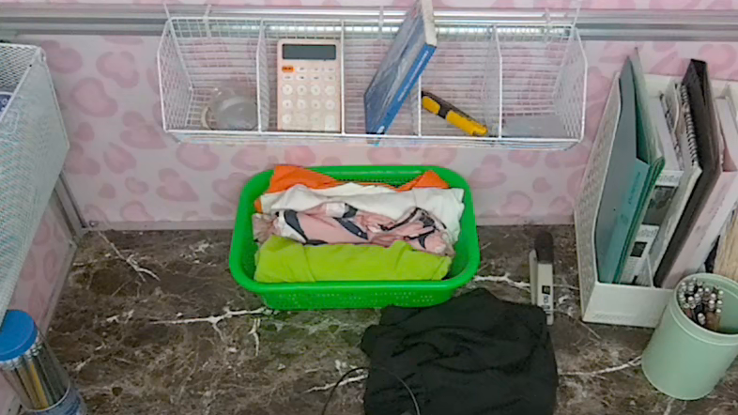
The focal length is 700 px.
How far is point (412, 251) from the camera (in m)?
1.070
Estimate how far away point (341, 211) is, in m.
1.077
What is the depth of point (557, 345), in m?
1.067
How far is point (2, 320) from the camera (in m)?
0.831
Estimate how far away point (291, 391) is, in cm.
102.0
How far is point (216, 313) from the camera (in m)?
1.118
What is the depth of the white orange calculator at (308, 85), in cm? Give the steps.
Endpoints: (308, 38), (308, 132)
Physical size ≈ 12.8 cm
Size in pixels = 132 - 38 = 94 px
Distance = focal length · physical size / size in pixels = 700 · 12.8 / 94 = 95.3 cm
